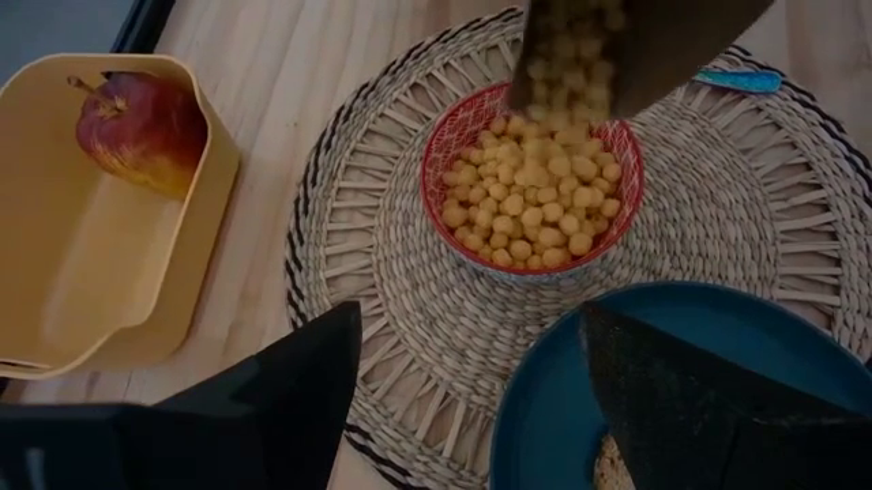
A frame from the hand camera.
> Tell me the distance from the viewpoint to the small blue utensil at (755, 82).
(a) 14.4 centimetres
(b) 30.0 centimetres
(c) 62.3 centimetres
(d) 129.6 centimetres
b
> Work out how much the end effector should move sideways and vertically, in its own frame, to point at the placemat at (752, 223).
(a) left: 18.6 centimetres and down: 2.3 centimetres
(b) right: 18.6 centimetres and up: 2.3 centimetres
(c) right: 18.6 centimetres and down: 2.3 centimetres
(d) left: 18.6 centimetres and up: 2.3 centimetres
c
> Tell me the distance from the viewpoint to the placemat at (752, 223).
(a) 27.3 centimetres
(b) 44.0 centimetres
a
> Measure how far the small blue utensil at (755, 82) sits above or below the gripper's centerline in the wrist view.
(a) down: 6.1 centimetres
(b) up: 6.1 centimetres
b
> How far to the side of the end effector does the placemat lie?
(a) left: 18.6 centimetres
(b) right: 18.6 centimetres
b
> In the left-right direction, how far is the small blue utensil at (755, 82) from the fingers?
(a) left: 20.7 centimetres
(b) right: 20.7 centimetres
b
